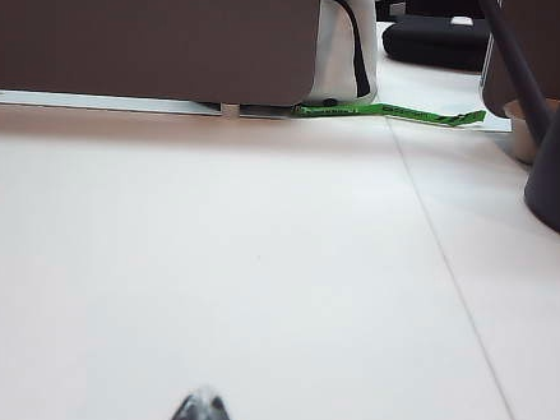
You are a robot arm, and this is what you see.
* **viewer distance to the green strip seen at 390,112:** 29.7 inches
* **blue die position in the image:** Not found
